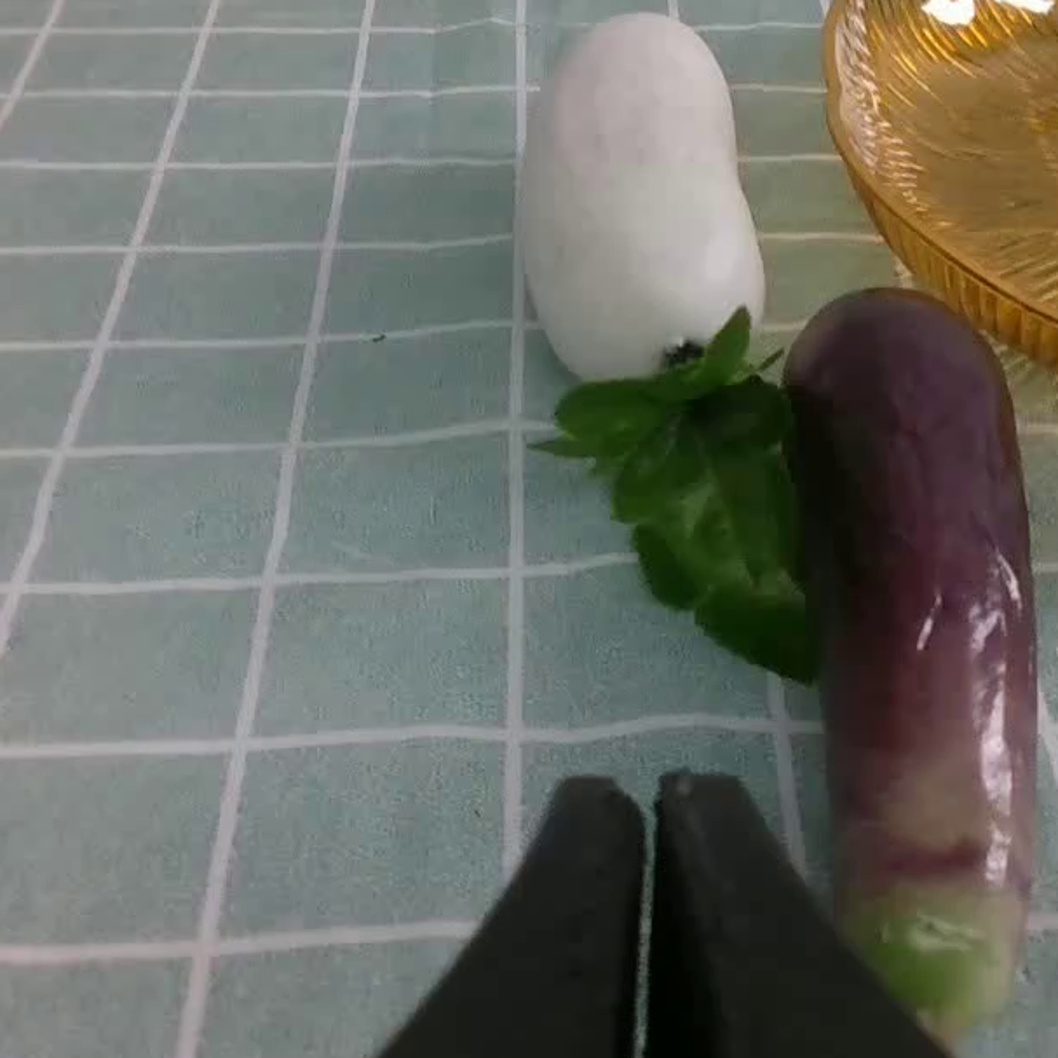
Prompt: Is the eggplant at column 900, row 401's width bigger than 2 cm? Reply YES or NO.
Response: YES

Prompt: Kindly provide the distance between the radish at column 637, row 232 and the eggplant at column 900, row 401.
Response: about 6.3 cm

